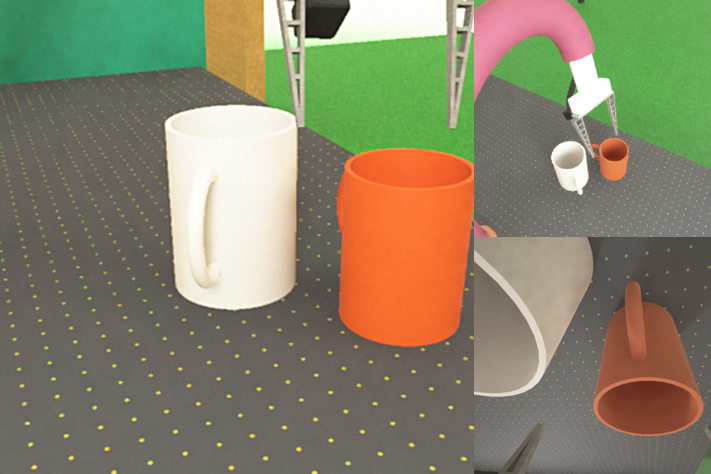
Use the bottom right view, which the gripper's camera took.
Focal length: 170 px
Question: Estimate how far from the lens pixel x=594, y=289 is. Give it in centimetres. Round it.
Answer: 17cm

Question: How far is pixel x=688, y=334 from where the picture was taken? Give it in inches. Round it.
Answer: 7in

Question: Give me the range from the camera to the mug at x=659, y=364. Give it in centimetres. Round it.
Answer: 10cm

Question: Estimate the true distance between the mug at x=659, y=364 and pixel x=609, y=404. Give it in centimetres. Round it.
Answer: 7cm

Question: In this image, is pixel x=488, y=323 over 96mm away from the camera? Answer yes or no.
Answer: yes

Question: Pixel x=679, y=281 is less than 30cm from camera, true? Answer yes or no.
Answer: yes

